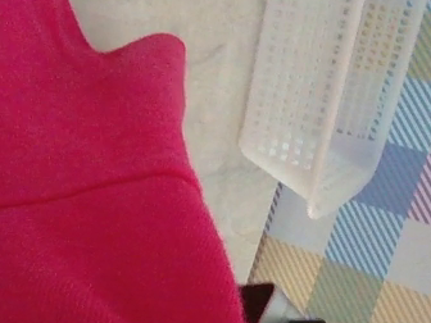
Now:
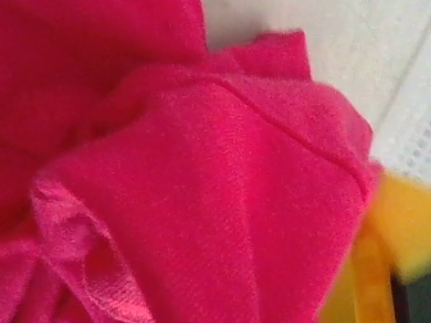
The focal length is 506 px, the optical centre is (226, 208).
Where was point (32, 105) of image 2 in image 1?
out of view
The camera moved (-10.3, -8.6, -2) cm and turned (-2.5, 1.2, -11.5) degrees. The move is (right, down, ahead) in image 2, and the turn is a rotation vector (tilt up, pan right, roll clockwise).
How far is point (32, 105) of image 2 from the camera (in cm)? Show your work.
Match in image 1: out of view, so can't triangulate
Depth by eye ≈ 12.6 cm
